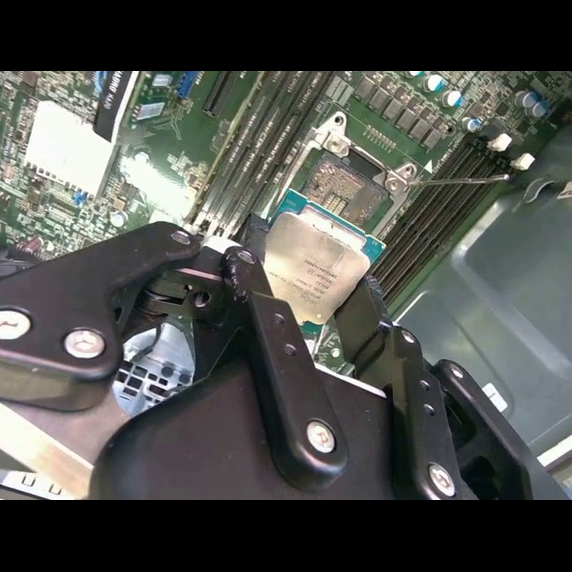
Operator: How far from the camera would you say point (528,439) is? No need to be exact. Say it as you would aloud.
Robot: fifteen centimetres
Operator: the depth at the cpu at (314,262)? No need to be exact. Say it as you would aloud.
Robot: fourteen centimetres
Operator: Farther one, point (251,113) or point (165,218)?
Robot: point (165,218)
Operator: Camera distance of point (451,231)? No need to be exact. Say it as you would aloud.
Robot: twenty-five centimetres
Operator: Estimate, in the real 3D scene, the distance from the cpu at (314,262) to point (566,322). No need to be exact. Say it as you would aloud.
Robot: twelve centimetres
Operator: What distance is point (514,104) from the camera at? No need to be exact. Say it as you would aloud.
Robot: twenty-one centimetres
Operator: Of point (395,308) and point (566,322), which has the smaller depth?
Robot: point (566,322)
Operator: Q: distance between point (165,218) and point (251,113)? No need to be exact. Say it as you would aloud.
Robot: nine centimetres
